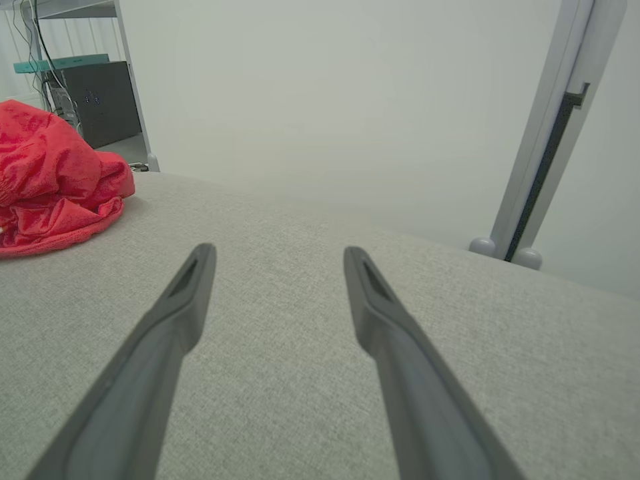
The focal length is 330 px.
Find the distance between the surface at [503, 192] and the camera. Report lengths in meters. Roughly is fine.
0.56 m
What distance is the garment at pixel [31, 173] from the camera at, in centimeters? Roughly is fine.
28 cm
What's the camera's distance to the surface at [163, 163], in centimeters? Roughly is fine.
102 cm
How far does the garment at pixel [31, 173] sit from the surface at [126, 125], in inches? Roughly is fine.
83 in
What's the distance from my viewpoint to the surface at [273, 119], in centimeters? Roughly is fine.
72 cm
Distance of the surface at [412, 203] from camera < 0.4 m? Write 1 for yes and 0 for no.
0
